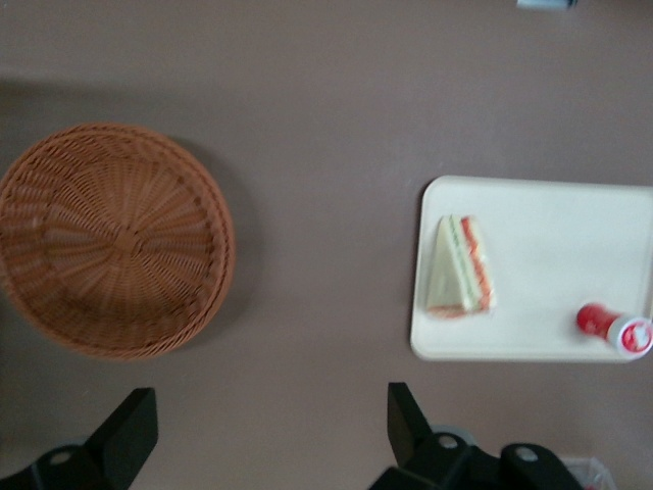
[request] What's the as-the-crow-flies distance from the surface at (147,431) to the surface at (62,253)?
[reply] 47.7 centimetres
[request] So which is further, the surface at (183,234) or the surface at (114,415)?
[reply] The surface at (183,234)
[request] What distance separates the surface at (244,259) from the surface at (114,415)?
[reply] 43.0 centimetres
[request] Which is the far one, the surface at (147,431) or the surface at (40,210)?
[reply] The surface at (40,210)
[request] Let me know the depth of the surface at (190,189).
[reply] 50.8 centimetres
[request] Find the depth of the surface at (244,259).
[reply] 54.7 centimetres
